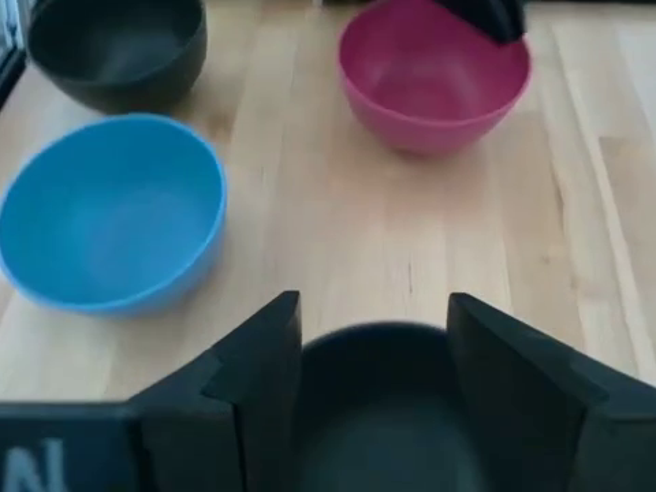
Of the black bowl at x=375, y=397 and the spot at x=401, y=159, which sits deeper in the scene? Reply in plain English.
the spot at x=401, y=159

I'm trying to tell which is farther from the camera, the spot at x=22, y=261 or the spot at x=84, y=92. Reply in plain English.
I'd go with the spot at x=84, y=92.

For this image, determine the depth of the spot at x=350, y=237. Reply in plain English.
The camera is 35.3 centimeters from the spot at x=350, y=237.

